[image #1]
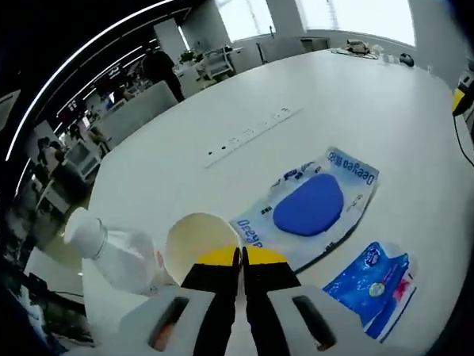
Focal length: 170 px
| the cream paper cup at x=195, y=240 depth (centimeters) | 13.3 |
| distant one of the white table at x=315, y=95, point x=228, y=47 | point x=228, y=47 |
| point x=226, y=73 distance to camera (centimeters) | 271.6 |
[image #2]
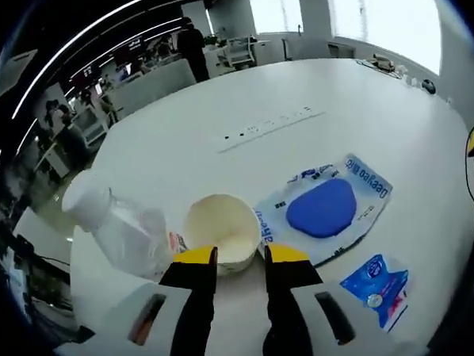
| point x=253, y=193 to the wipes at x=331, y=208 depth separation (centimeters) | 5.7 |
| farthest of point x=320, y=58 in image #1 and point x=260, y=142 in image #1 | point x=320, y=58 in image #1 |
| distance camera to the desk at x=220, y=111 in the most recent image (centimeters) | 45.2 |
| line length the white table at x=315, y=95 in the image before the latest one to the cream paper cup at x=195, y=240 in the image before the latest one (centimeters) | 49.8 |
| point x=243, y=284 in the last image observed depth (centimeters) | 16.7 |
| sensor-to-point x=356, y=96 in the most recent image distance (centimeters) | 41.1 |
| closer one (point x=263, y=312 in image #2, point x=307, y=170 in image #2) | point x=263, y=312 in image #2 |
